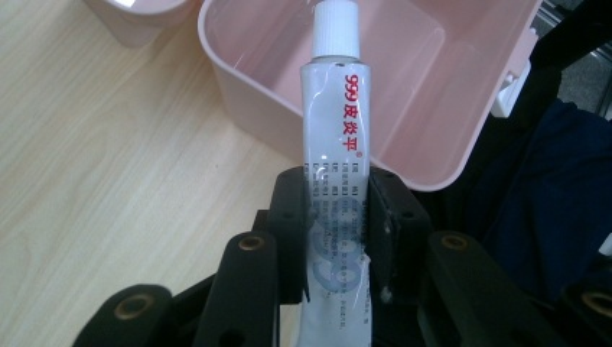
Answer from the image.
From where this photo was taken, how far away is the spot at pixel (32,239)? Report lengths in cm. It's 23.8cm away.
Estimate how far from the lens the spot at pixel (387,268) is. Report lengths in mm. The camera is 80mm from the spot at pixel (387,268).
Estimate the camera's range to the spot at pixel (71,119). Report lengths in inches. About 9.9in.
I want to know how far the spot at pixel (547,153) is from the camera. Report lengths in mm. The depth is 360mm.
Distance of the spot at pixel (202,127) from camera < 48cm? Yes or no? yes
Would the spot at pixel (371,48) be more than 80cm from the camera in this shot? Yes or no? no
